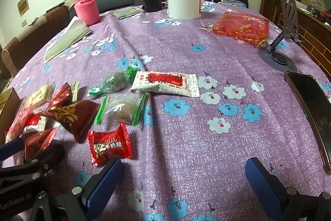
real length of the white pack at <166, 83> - 2.9 inches
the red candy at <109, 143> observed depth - 4.2 inches
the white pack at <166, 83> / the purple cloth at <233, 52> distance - 5.2 inches
